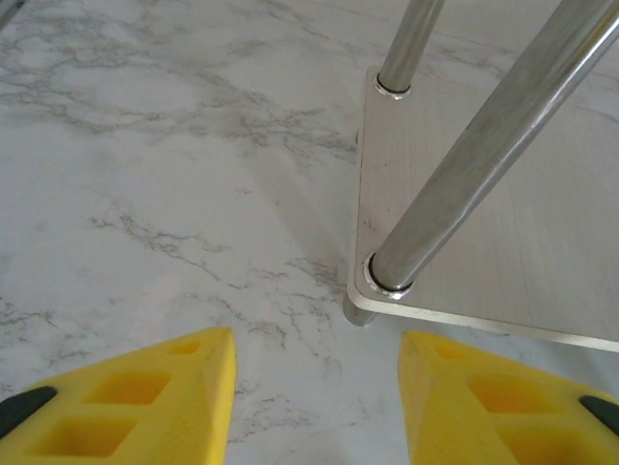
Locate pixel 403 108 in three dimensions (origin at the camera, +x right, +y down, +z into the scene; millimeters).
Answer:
(70, -93, 303)

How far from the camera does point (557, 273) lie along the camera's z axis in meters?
0.253

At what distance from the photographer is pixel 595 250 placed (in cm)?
26.8

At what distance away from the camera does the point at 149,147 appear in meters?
0.326

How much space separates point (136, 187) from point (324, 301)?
16.3 centimetres

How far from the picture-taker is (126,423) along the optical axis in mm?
58

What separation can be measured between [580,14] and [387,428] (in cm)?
23.5

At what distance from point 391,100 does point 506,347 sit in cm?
19.9

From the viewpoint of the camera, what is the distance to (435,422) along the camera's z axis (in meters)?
0.068

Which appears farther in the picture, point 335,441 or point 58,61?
point 58,61

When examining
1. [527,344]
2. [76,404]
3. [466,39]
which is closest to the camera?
[76,404]

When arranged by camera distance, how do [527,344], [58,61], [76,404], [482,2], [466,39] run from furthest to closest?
[466,39]
[482,2]
[58,61]
[527,344]
[76,404]

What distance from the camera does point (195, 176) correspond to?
12.58 inches

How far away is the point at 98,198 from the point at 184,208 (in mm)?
61

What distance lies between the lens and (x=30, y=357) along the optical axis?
24.0 centimetres

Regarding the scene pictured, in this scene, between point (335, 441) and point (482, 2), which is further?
point (482, 2)

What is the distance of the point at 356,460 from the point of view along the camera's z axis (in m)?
0.242

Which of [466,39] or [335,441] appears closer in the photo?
[335,441]

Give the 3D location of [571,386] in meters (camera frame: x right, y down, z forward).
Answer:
(0.043, 0.025, 0.066)

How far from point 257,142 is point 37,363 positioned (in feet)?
0.718

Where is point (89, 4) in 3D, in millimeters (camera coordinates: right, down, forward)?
(-216, -224, 397)

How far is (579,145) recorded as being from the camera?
0.319m

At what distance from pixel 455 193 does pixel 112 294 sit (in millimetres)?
219
